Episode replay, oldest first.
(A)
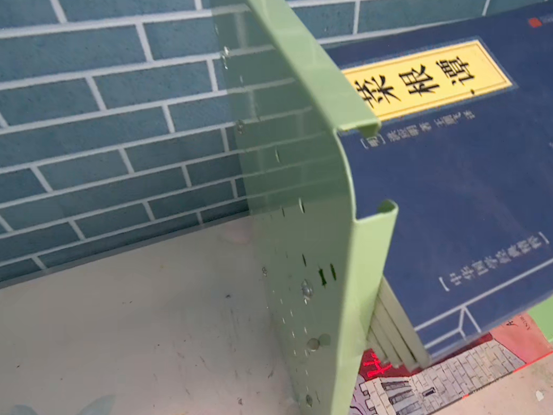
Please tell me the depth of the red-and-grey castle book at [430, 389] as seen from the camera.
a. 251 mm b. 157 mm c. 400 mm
a. 251 mm
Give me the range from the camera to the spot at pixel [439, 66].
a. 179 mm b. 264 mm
a. 179 mm
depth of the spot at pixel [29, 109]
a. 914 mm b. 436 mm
b. 436 mm
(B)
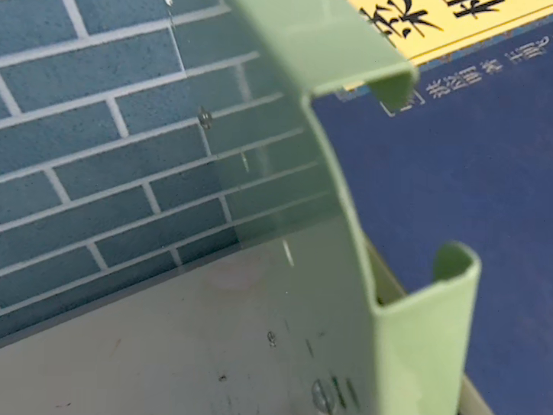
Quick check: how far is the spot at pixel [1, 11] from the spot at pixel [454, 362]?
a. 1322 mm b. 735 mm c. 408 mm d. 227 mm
c. 408 mm
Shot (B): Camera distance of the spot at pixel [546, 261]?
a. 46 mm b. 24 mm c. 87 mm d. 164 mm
c. 87 mm
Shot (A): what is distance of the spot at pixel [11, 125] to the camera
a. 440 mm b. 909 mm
a. 440 mm
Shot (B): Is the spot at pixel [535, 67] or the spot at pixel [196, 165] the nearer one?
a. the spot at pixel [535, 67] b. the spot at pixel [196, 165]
a. the spot at pixel [535, 67]
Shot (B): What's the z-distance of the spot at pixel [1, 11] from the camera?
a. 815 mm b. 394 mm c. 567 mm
b. 394 mm
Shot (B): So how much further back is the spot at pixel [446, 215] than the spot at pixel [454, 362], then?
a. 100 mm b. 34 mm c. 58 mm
b. 34 mm
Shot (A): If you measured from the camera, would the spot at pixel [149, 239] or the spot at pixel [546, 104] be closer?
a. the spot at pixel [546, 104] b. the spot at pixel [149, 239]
a. the spot at pixel [546, 104]
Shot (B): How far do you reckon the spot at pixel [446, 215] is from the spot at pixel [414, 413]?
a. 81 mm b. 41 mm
b. 41 mm
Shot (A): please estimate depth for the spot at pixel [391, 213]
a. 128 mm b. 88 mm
b. 88 mm
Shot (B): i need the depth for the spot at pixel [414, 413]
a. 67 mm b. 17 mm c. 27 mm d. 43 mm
a. 67 mm
